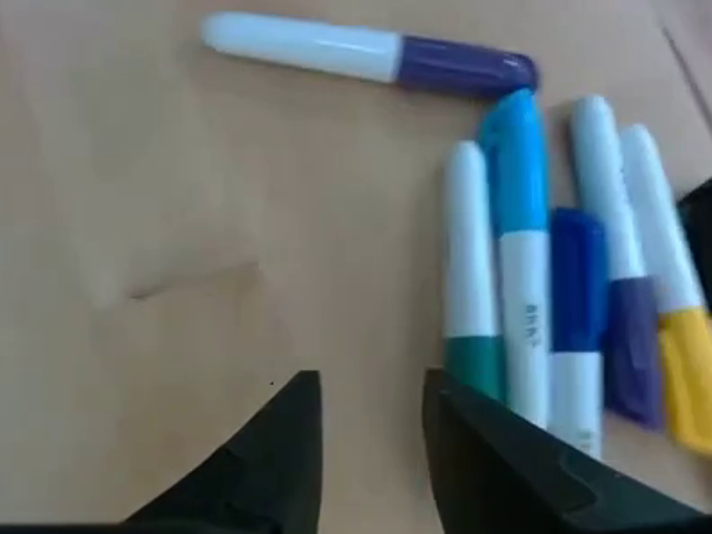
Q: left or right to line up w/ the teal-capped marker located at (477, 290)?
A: right
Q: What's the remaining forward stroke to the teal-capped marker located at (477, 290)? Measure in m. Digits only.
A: 0.04
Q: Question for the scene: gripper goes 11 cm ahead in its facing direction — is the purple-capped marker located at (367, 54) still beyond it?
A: No.
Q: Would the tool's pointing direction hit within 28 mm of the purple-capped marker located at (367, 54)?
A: No.
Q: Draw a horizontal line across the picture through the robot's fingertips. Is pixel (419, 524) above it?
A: No.
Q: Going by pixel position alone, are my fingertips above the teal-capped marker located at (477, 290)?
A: No.
